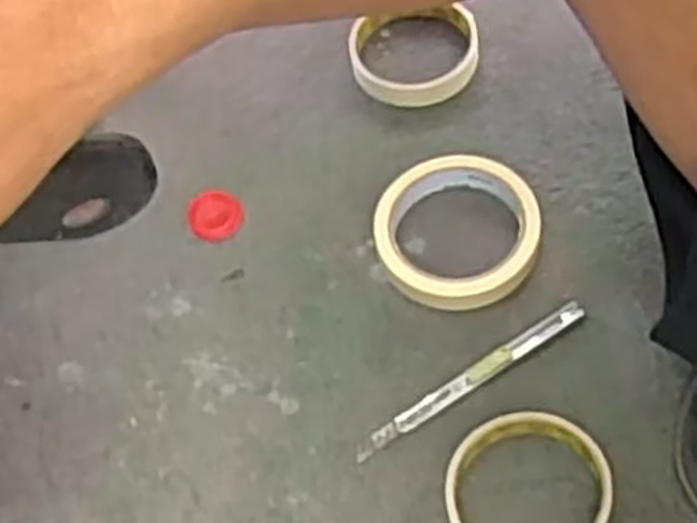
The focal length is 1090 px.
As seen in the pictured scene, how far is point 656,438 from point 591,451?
1.53 inches

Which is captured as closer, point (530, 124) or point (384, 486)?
point (384, 486)

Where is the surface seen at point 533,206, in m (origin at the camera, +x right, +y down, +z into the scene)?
(0.112, -0.033, 0.657)

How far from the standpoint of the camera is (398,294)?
645mm

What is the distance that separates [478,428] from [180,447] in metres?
0.168

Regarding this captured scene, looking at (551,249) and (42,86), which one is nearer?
(42,86)

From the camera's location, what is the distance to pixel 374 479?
0.595 meters

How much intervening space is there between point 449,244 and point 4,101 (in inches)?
19.14

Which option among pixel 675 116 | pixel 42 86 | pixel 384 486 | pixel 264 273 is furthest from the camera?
pixel 264 273

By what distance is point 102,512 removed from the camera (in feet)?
1.978

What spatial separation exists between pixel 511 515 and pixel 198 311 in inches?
8.90

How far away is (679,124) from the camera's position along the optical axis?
510 millimetres

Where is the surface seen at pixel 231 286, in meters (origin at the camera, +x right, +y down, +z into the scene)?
(-0.072, 0.015, 0.670)

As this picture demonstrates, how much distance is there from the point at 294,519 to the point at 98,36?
422mm

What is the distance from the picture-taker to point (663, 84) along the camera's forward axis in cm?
50.4

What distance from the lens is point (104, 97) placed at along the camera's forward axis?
0.683 ft

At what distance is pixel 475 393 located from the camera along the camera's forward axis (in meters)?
0.606

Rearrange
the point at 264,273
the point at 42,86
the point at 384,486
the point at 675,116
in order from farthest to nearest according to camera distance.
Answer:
1. the point at 264,273
2. the point at 384,486
3. the point at 675,116
4. the point at 42,86

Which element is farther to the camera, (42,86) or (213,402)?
(213,402)

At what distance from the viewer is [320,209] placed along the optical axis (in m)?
0.687

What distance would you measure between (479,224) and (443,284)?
55 mm

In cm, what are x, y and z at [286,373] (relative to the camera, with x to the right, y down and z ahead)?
(-3.6, 6.5, 63.2)

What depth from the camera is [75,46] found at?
0.201 meters
